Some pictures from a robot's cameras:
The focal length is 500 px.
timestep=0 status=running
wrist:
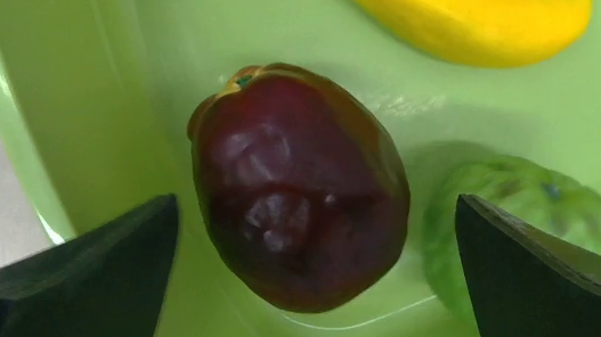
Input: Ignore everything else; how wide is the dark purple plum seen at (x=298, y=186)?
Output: 3.2 inches.
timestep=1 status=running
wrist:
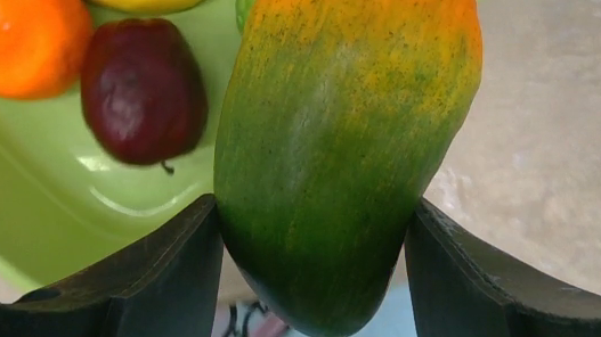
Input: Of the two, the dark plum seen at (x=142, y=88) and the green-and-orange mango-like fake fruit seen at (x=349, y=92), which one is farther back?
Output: The dark plum.
